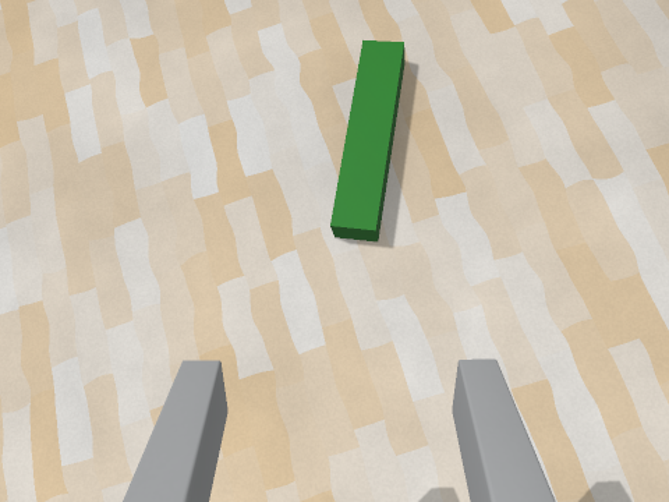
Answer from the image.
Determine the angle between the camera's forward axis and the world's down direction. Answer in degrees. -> 21°
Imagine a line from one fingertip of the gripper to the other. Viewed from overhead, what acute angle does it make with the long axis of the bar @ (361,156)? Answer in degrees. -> 81°
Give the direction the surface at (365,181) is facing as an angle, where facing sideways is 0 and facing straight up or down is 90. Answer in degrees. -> 90°
